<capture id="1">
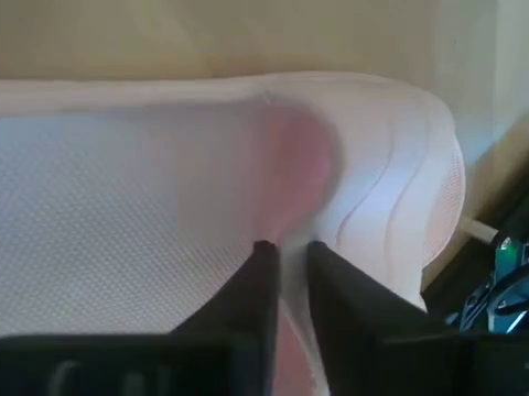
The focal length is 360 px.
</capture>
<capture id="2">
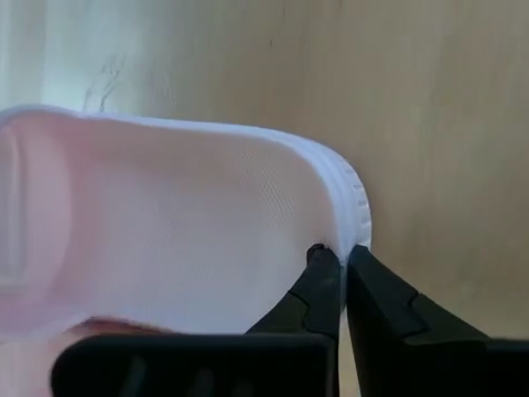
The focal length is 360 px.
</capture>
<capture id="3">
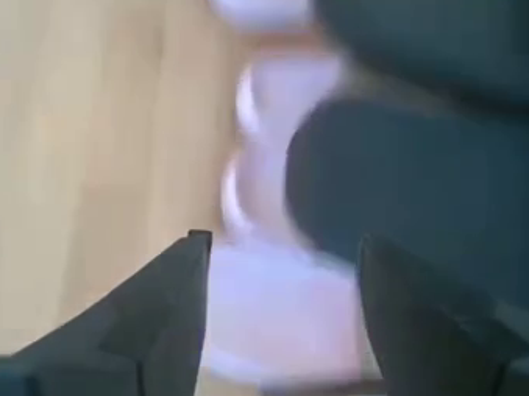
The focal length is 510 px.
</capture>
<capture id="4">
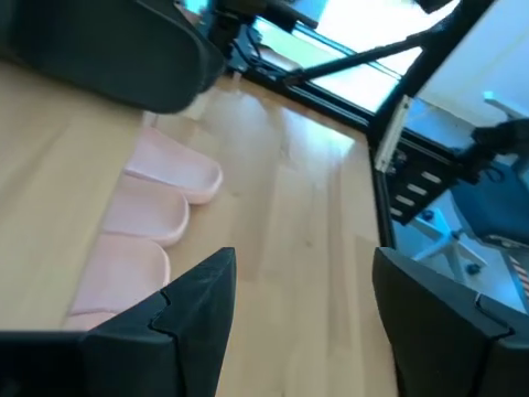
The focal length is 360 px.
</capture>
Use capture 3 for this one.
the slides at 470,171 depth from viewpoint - 248mm
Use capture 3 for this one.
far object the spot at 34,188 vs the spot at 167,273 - the spot at 34,188
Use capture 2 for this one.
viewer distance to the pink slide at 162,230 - 153mm
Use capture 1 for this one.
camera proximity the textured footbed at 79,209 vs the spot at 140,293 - the textured footbed at 79,209
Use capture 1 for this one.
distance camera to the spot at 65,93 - 94mm
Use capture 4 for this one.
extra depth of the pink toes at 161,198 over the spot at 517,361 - 374mm
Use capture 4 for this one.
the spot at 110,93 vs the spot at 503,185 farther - the spot at 503,185
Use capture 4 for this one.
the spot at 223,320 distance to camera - 90mm
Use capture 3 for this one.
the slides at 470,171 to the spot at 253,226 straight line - 158mm
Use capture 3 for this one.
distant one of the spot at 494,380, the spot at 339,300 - the spot at 339,300
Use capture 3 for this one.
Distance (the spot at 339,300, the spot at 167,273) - 277mm
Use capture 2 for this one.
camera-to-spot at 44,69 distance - 232mm
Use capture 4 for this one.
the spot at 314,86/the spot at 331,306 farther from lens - the spot at 314,86
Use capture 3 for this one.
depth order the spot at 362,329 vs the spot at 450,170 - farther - the spot at 362,329
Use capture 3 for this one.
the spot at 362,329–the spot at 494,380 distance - 293mm
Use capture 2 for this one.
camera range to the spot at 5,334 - 182mm
